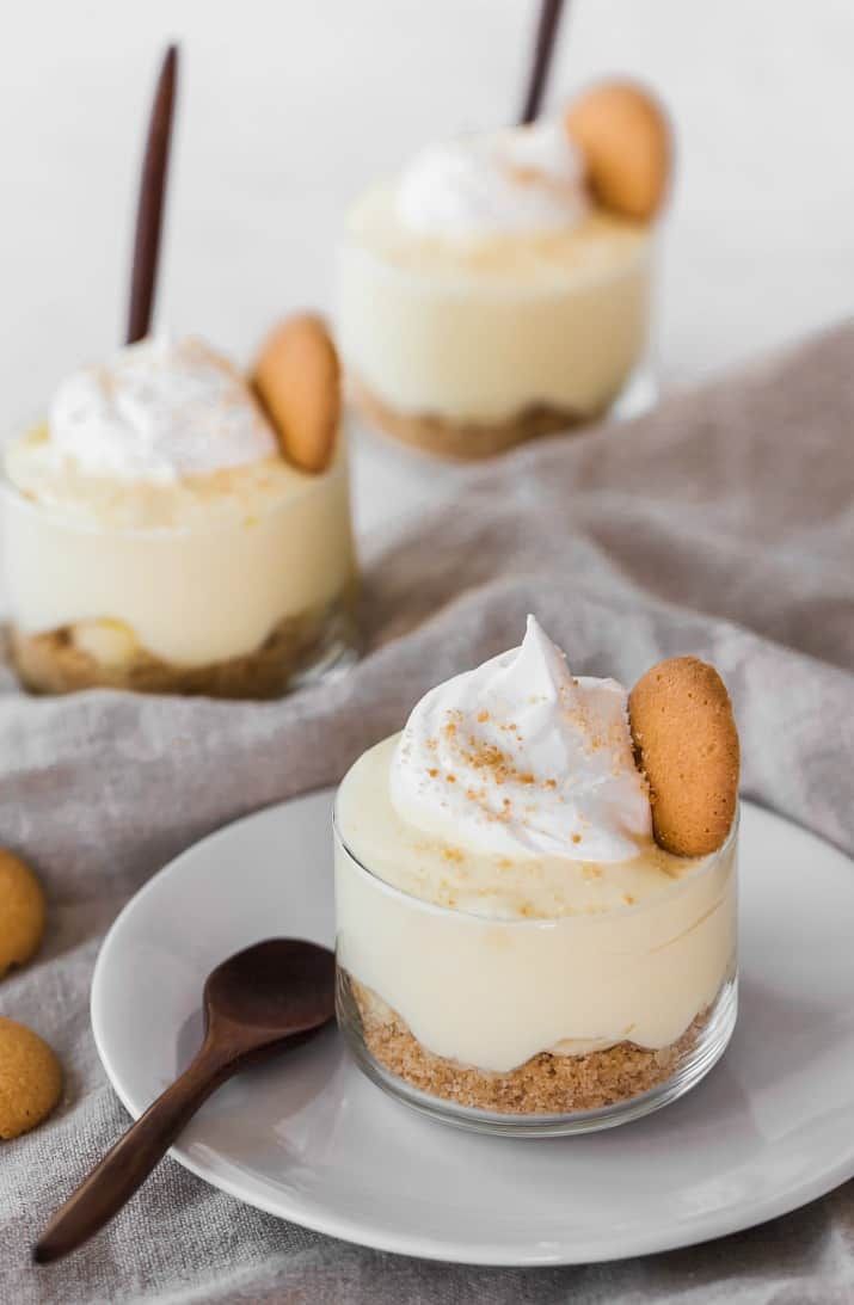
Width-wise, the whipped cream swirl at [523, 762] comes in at 48 millimeters.
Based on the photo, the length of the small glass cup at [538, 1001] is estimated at 74 millimeters.
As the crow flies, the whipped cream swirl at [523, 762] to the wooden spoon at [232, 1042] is 80 millimeters.
